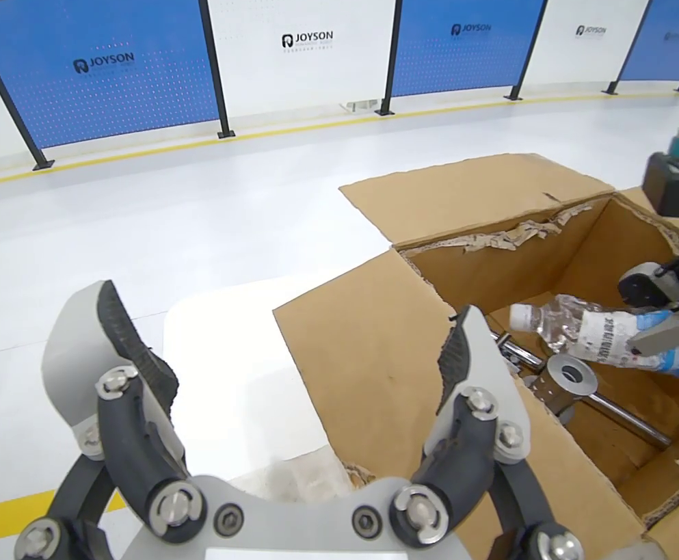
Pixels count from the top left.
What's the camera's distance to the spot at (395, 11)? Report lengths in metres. About 2.55 m from the camera.
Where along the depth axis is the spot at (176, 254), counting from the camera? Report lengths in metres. Around 1.49 m.
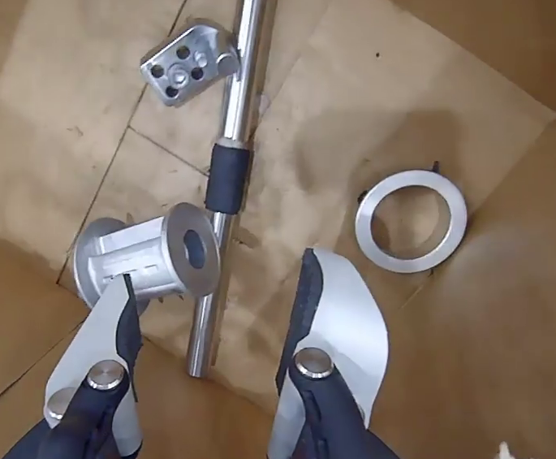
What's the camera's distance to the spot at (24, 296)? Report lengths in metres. About 0.21 m from the camera.
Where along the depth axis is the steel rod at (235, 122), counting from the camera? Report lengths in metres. Around 0.19 m.
